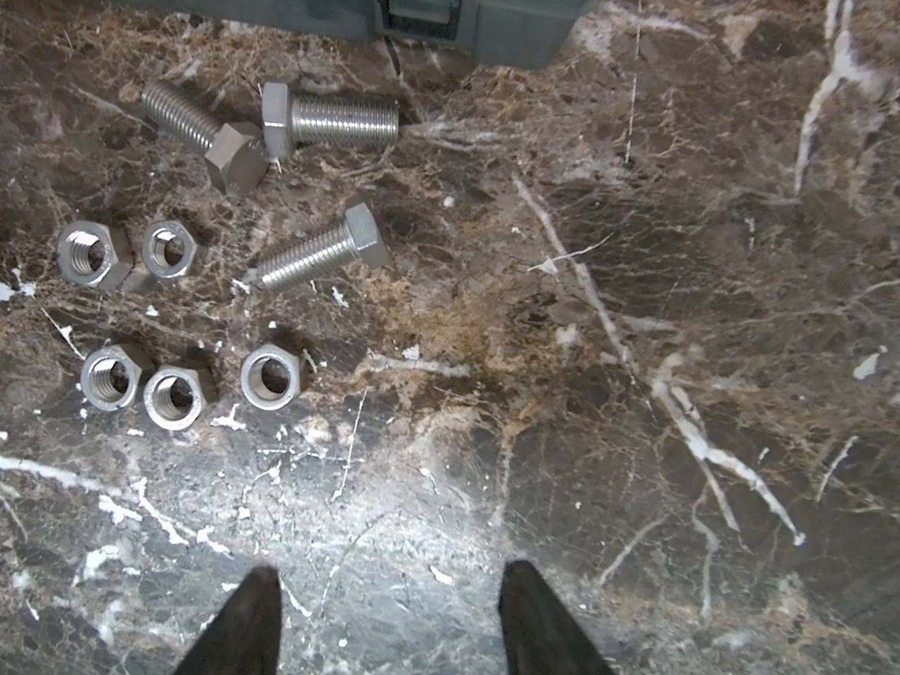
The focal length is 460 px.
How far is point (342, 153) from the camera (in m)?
0.184
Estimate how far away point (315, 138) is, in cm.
17.3
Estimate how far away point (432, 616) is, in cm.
18.8
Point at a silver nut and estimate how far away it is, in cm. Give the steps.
Position in the image: (117, 371)
Edge pixels: (87, 358), (141, 391)
Size in pixels = √((141 - 87)² + (391 - 358)²) = 63 px
True size ≈ 2.5 cm
Distance = focal length · true size / size in pixels = 460 · 2.5 / 63 = 18.3 cm
